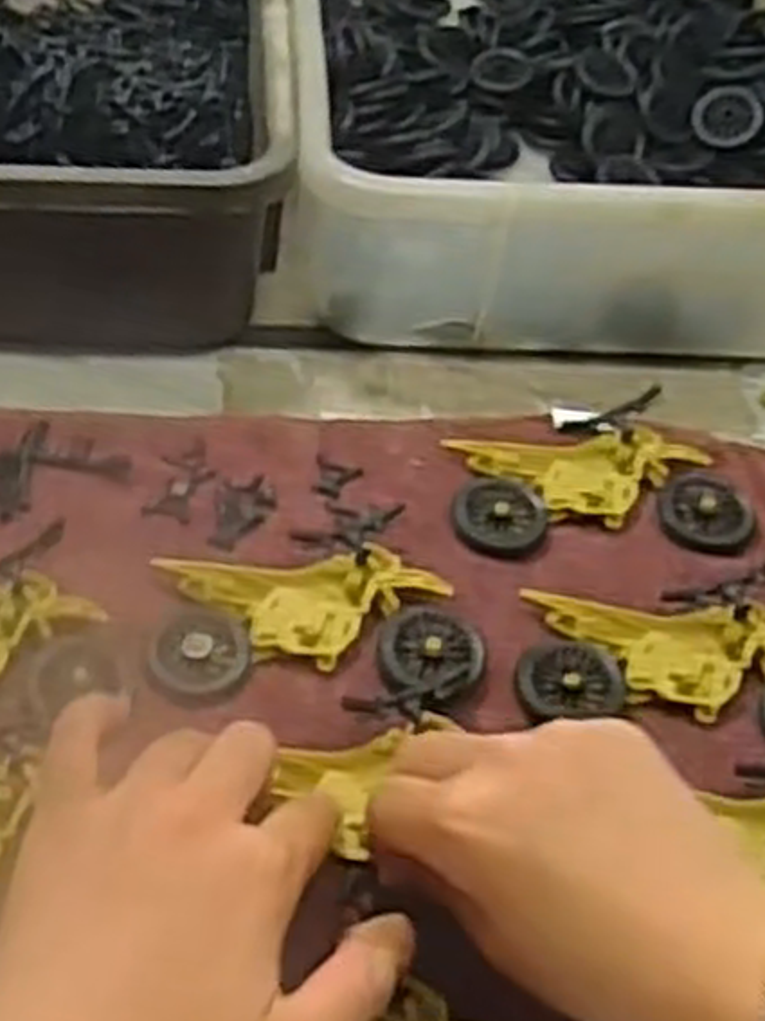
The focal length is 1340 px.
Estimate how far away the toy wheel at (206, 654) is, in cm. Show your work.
Opposite edges: (146, 654), (252, 654)
Real span ≈ 3.8 cm
Span in the image = 252 - 146 = 106 px
Distance = focal length · real span / span in the image = 1340 · 3.8 / 106 = 48.0 cm
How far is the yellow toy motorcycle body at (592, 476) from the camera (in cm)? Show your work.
Opposite edges: (471, 470), (708, 453)
Real span ≈ 9.9 cm
Span in the image = √((708 - 471)² + (470 - 453)²) = 238 px
Distance = focal length · real span / span in the image = 1340 · 9.9 / 238 = 55.7 cm
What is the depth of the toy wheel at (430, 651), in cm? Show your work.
Opposite edges: (376, 656), (486, 656)
Real span ≈ 3.9 cm
Span in the image = 486 - 376 = 110 px
Distance = focal length · real span / span in the image = 1340 · 3.9 / 110 = 47.5 cm
